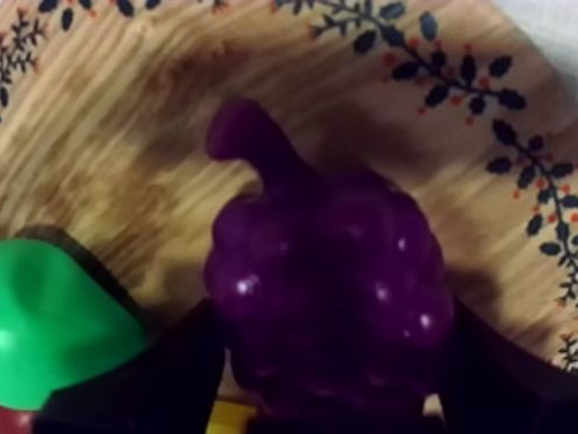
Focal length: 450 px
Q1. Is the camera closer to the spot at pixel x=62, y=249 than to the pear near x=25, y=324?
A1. no

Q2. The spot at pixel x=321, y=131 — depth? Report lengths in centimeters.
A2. 13.6

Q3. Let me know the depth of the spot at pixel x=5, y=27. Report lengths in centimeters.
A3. 13.3

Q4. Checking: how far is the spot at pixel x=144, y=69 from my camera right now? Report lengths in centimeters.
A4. 13.7

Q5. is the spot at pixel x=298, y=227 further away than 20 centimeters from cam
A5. no

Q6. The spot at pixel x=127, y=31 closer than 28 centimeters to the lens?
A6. yes

